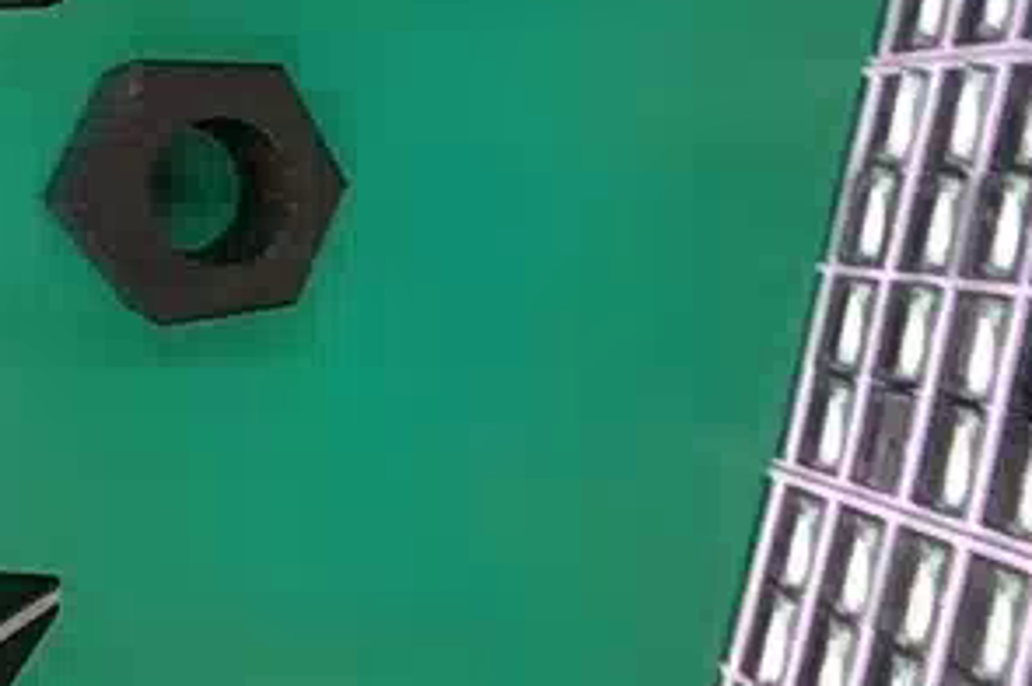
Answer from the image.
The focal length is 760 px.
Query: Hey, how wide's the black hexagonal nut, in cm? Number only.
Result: 9.1
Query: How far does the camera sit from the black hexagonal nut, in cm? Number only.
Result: 25.4
